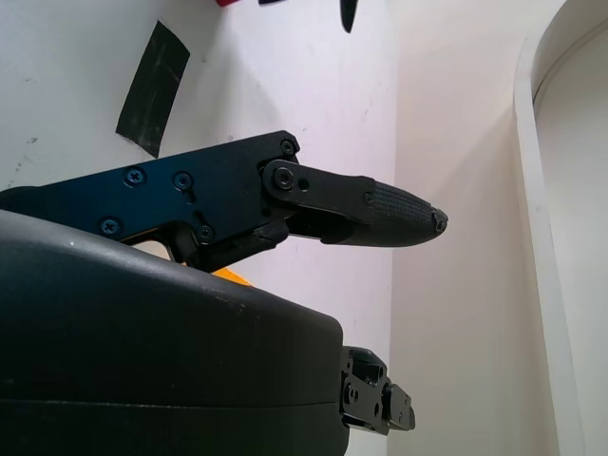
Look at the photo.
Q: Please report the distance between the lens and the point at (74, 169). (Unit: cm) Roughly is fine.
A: 18 cm
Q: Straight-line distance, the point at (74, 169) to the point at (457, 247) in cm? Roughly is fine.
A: 69 cm
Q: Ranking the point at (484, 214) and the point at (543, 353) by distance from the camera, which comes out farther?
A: the point at (484, 214)
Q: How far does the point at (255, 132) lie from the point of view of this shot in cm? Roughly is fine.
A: 32 cm
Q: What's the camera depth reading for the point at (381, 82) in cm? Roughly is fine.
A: 69 cm
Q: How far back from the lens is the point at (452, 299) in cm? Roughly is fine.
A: 70 cm
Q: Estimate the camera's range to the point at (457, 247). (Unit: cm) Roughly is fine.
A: 74 cm
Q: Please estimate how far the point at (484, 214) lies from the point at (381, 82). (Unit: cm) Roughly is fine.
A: 33 cm
